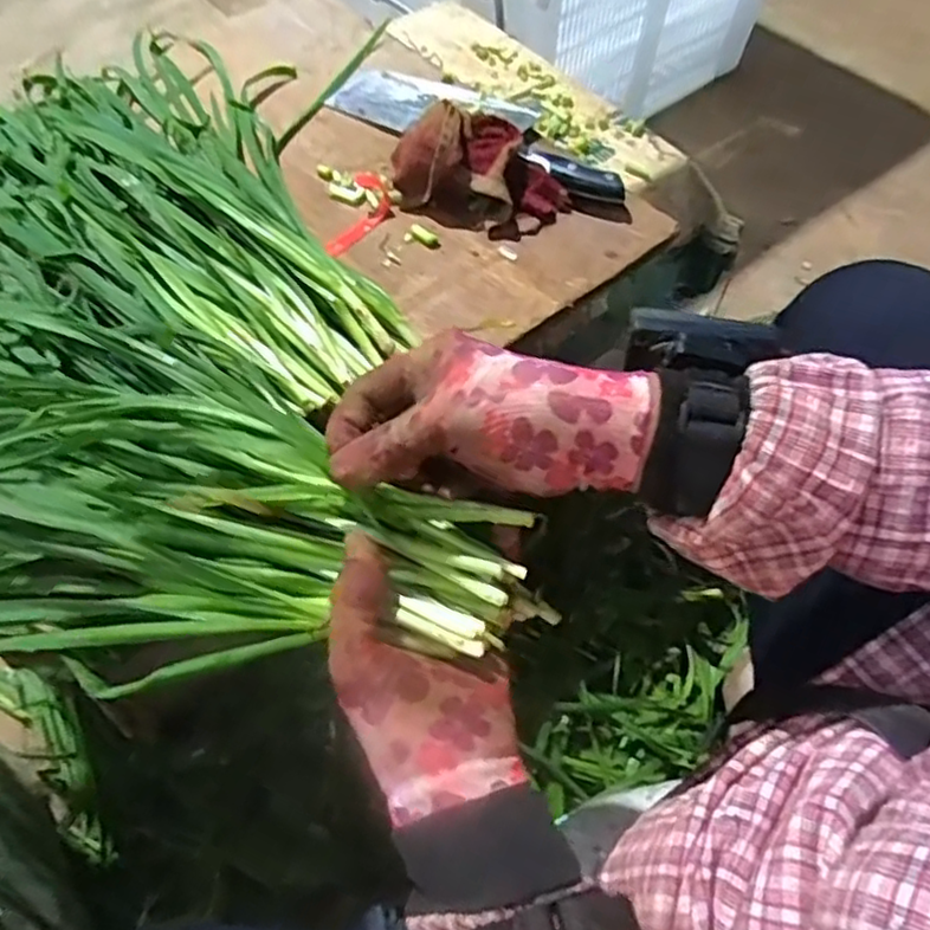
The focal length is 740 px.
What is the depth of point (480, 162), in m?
0.524
